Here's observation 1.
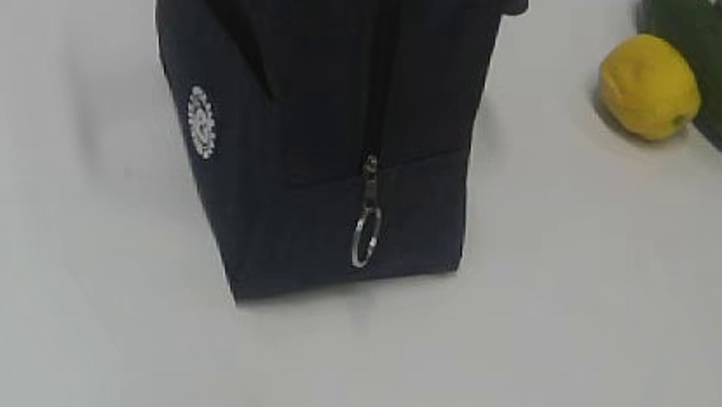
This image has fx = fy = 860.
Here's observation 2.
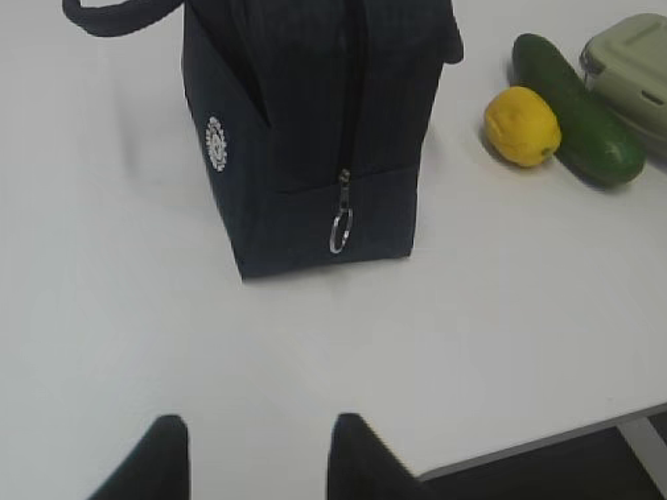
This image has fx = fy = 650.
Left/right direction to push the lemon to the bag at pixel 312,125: left.
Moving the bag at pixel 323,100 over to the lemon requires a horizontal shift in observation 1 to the right.
